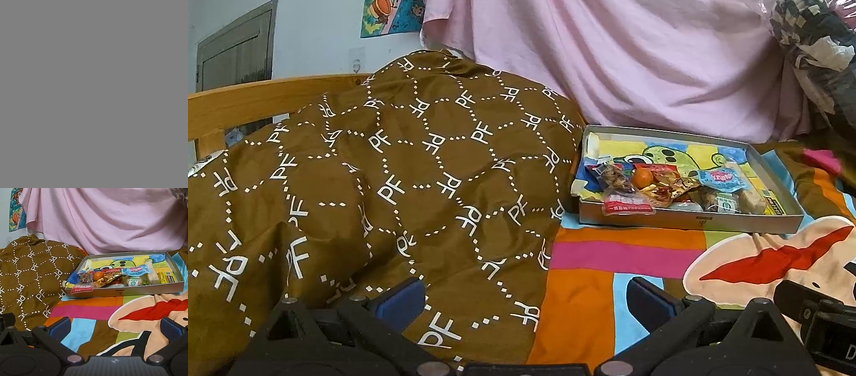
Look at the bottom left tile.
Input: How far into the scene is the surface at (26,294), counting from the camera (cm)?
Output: About 38.3 cm.
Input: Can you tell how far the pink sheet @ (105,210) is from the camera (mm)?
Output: About 607 mm.
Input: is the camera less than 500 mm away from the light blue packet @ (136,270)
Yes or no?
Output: Yes.
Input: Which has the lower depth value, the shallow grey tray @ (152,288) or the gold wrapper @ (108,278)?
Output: The shallow grey tray.
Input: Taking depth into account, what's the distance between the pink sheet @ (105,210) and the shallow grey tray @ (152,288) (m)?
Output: About 0.460 m.
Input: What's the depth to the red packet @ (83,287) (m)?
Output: About 0.394 m.
